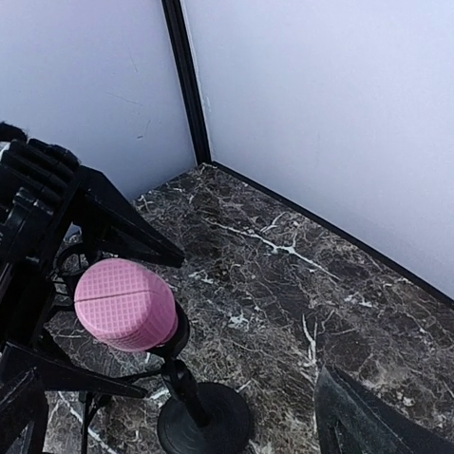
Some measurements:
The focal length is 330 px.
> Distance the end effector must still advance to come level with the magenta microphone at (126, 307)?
around 4.4 centimetres
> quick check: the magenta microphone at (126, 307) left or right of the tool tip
left
